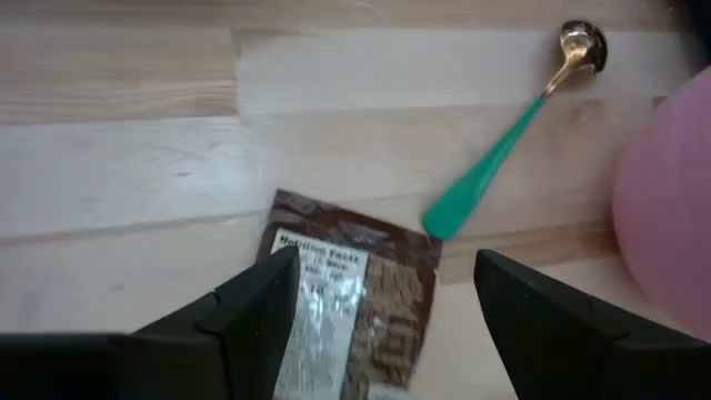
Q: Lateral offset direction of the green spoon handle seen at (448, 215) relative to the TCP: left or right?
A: Right.
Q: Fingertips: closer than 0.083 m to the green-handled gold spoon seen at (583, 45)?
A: No.
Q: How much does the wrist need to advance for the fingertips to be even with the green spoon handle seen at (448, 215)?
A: Around 6.1 cm.
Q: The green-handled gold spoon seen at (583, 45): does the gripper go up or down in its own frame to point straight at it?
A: Up.
